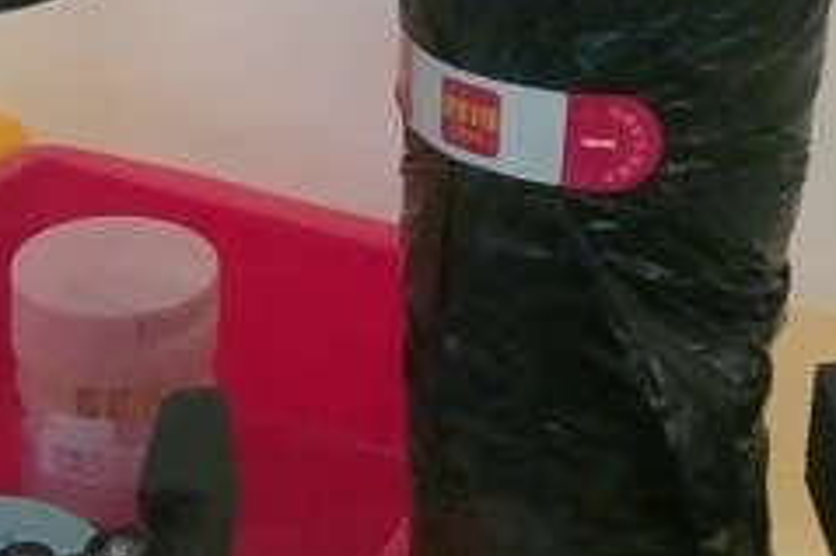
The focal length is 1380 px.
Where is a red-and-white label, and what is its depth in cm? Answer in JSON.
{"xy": [582, 141], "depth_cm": 12.9}
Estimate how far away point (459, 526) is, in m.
0.15
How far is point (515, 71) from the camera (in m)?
0.13
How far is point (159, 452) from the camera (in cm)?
16.0
